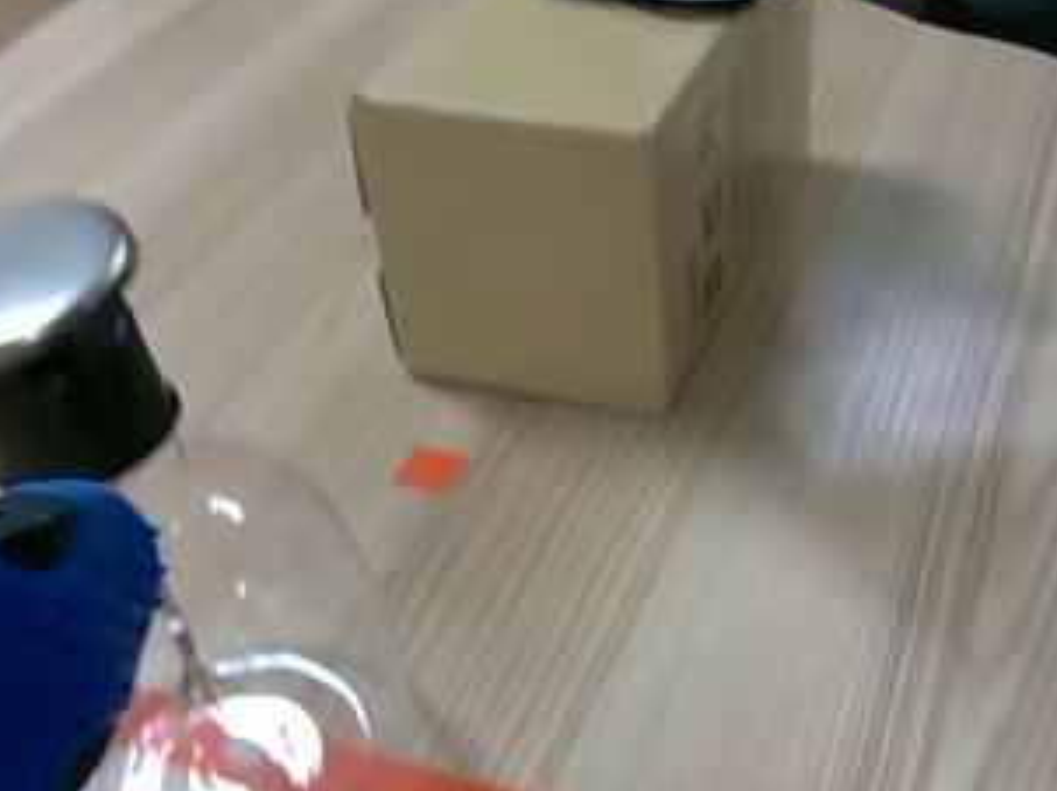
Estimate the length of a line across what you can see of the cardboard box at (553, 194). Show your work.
Actual span: about 12.9 cm
Edges: (477, 383), (630, 7)
Apparent span = sqrt((630 - 477)^2 + (383 - 7)^2) = 406 px
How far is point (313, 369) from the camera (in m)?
0.485
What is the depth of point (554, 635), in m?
0.381
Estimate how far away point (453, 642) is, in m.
0.382
